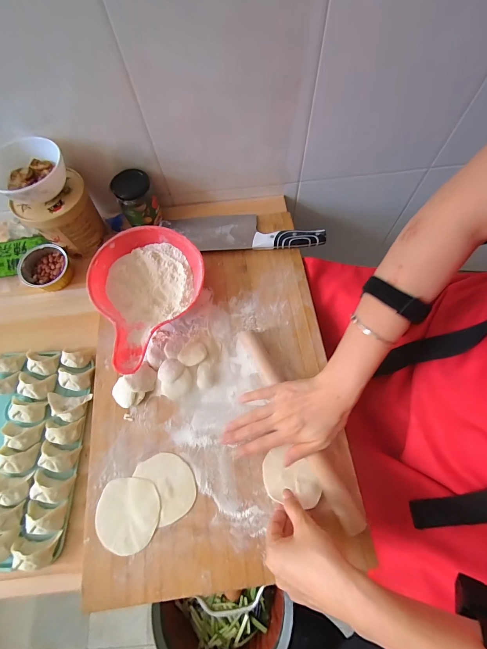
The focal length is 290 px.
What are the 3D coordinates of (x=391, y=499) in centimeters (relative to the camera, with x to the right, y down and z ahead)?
(21.2, 25.0, 41.4)

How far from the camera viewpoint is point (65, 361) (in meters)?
0.44

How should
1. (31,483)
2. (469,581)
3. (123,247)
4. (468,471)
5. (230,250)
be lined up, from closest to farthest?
(469,581) < (468,471) < (31,483) < (123,247) < (230,250)

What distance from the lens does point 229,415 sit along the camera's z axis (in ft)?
1.33

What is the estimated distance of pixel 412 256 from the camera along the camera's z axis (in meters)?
0.28

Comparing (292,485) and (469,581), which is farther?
(292,485)

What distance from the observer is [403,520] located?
0.40 m

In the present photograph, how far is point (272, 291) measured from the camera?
19.08 inches

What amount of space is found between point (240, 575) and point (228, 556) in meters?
0.02

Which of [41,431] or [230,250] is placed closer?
[41,431]

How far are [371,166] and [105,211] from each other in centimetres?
52.5

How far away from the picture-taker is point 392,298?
0.981ft

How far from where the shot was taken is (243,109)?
45.1 cm

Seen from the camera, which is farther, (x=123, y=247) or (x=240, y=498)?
(x=123, y=247)

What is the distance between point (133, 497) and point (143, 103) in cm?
54.3

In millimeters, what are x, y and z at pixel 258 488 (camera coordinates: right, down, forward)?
(20, 210, 370)

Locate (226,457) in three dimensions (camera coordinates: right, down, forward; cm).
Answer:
(-2.3, 17.7, 38.6)

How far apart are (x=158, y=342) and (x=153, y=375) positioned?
0.167ft

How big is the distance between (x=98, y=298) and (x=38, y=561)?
329 mm

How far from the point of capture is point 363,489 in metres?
0.45

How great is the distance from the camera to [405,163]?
0.54 metres

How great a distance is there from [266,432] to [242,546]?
0.14 m

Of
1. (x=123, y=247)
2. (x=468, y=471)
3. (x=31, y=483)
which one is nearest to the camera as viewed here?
(x=468, y=471)
